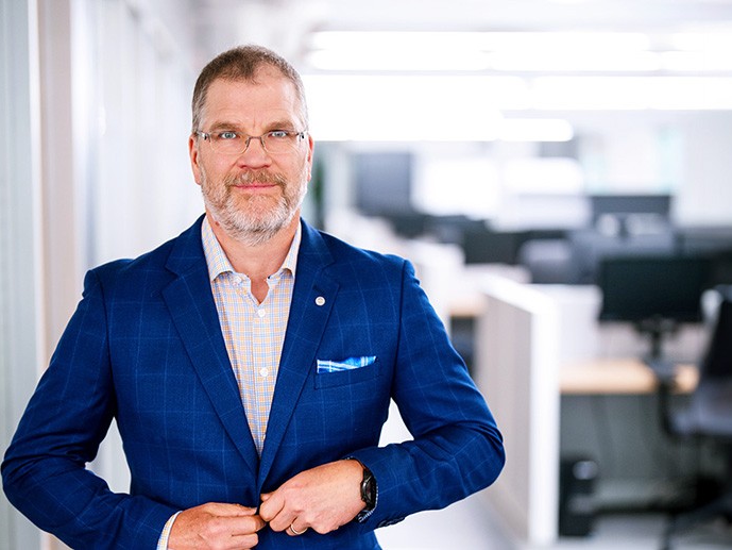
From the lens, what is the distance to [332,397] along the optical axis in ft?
4.32

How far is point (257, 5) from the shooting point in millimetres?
5698

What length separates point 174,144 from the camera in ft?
19.1

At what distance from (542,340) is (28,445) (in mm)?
2656

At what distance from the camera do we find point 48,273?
202 centimetres

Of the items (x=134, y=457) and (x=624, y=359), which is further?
(x=624, y=359)

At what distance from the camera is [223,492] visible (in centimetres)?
129

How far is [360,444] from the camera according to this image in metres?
1.36

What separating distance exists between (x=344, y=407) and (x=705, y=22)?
19.4ft

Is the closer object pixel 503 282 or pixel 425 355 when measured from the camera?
pixel 425 355

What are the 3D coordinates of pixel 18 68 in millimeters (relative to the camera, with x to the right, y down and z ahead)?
(-744, -441, 1861)

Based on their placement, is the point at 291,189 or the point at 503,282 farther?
the point at 503,282

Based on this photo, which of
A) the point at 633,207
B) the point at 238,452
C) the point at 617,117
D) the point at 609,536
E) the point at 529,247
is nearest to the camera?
the point at 238,452

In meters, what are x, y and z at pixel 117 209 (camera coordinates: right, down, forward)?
(-0.91, -0.24, 3.18)

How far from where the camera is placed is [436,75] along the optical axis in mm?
7176

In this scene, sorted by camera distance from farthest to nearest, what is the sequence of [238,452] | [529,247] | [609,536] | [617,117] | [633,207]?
1. [617,117]
2. [633,207]
3. [529,247]
4. [609,536]
5. [238,452]

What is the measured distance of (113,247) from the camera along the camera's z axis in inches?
116

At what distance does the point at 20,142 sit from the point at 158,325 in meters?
0.80

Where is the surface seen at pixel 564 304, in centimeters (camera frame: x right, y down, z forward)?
(99, 15, 435)

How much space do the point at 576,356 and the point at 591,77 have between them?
3234mm

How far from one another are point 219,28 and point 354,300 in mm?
5831

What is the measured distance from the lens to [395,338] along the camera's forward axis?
136cm

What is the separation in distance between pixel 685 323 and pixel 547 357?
107 centimetres
